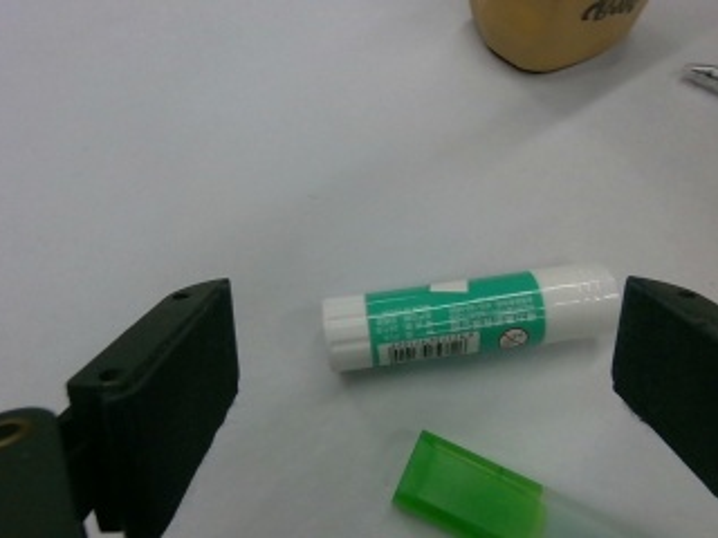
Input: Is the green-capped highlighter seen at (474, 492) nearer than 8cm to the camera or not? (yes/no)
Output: No.
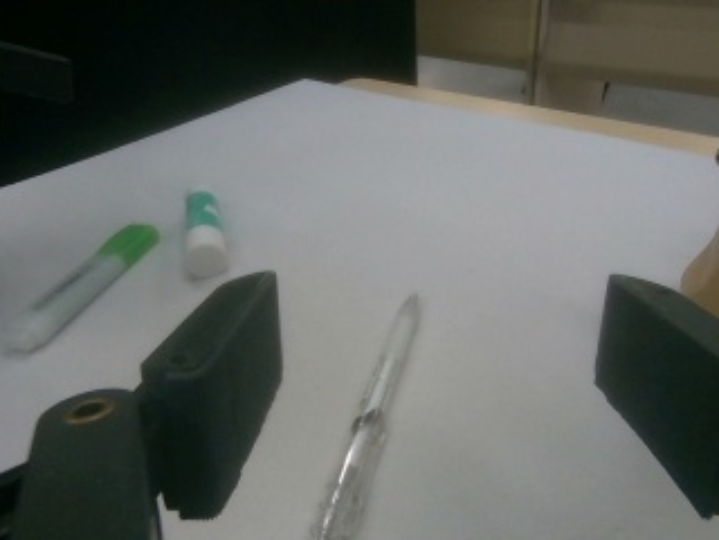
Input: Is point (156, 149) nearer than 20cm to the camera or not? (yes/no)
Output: No.
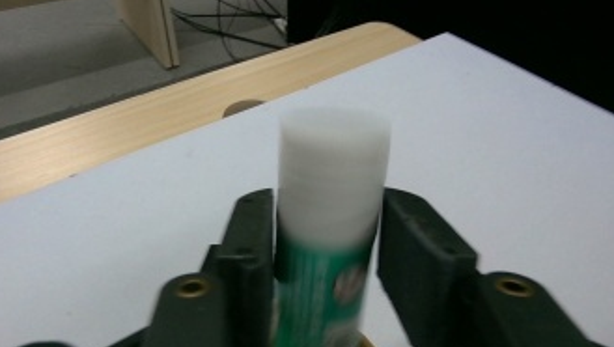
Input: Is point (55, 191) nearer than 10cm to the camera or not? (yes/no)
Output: No.
